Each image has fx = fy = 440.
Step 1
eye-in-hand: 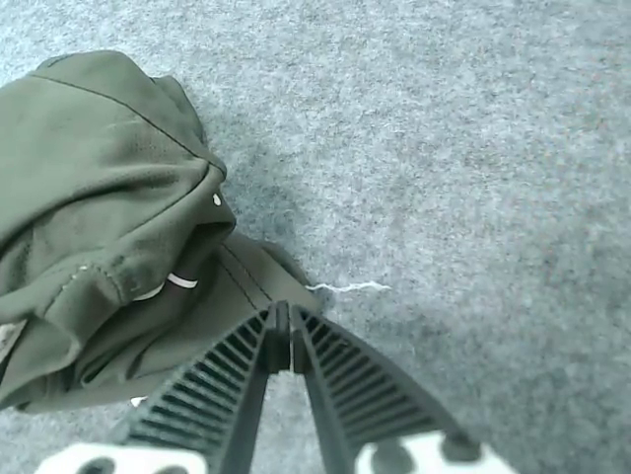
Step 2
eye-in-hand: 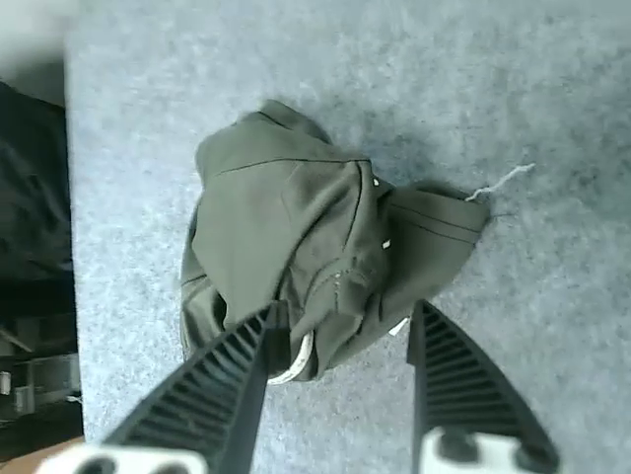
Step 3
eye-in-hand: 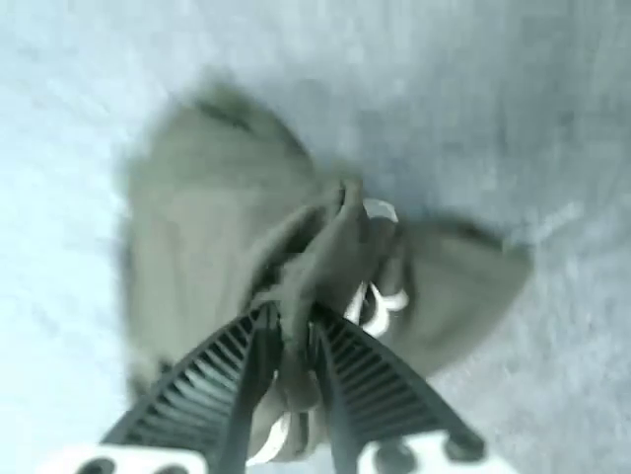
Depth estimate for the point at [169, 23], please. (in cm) 23.1 cm.
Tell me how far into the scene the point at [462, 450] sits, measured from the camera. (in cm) 7.5 cm.
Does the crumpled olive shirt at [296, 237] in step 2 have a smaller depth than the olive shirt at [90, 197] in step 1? No.
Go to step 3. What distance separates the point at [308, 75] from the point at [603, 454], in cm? 21.2 cm.
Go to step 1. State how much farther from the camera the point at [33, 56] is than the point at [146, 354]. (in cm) 11.8 cm.
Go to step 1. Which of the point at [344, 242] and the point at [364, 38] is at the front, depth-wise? The point at [344, 242].
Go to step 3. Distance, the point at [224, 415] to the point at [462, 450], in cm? 4.4 cm.
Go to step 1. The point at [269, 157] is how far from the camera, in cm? 21.7 cm.
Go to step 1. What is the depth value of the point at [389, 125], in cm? 21.2 cm.
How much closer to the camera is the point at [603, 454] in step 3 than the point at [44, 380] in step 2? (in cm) 117.7 cm.
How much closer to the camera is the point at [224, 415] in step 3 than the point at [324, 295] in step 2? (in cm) 9.4 cm.
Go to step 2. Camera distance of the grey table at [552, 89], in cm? 20.7 cm.
